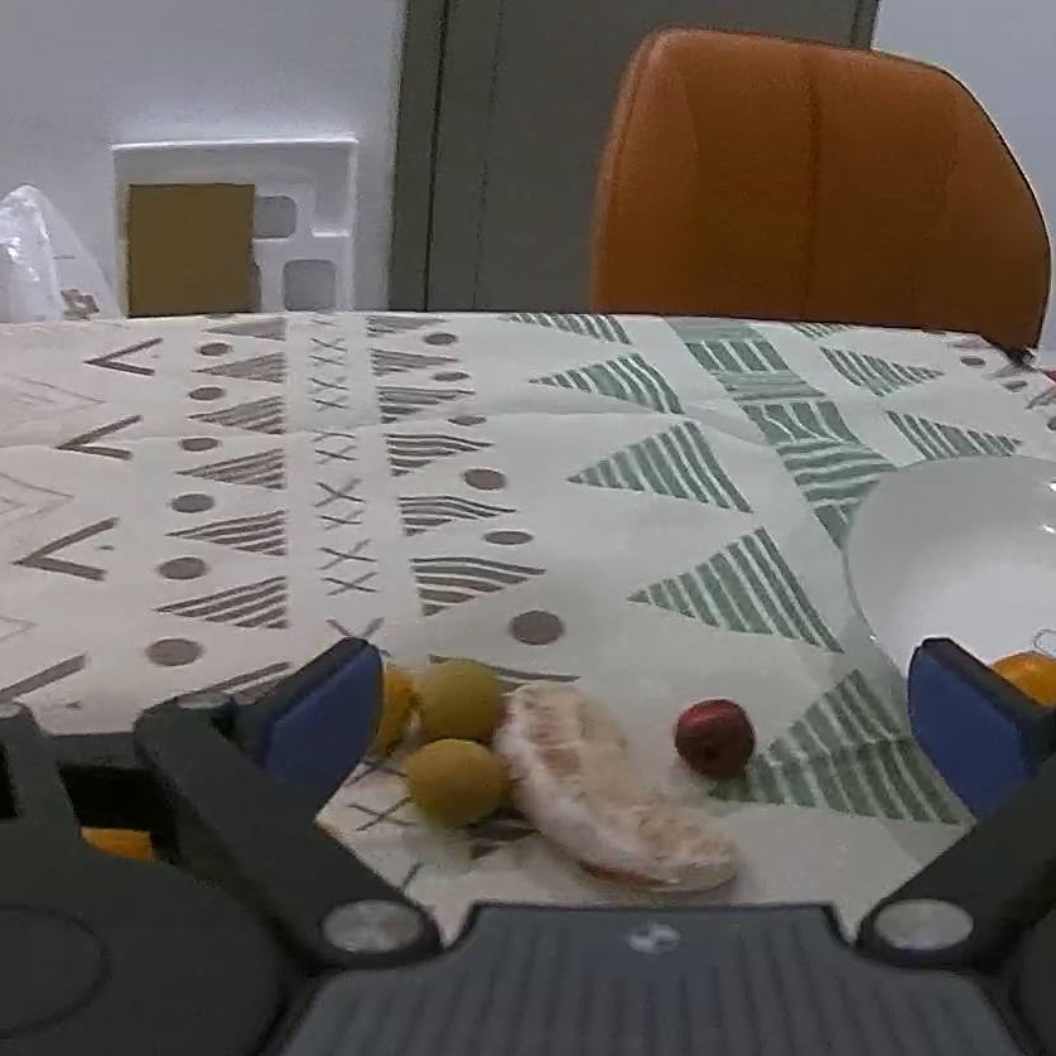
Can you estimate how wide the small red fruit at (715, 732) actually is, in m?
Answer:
Maybe 0.025 metres.
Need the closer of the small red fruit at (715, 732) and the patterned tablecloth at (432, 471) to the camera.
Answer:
The small red fruit is closer.
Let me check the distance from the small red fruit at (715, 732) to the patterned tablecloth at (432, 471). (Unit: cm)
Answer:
Just about 18.2 centimetres.
